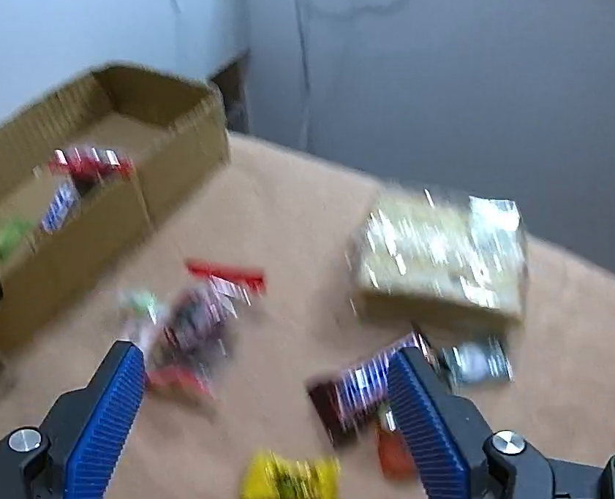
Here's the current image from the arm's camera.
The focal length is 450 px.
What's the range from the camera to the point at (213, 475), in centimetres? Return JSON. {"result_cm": 21.1}
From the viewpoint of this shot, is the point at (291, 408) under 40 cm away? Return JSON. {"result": true}
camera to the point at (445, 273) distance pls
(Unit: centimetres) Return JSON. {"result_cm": 26.2}
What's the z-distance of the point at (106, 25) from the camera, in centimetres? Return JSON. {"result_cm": 49.4}
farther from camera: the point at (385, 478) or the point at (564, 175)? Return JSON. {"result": "point at (564, 175)"}
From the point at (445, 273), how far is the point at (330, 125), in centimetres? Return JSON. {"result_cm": 63.6}
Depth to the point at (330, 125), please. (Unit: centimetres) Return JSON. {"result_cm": 84.4}
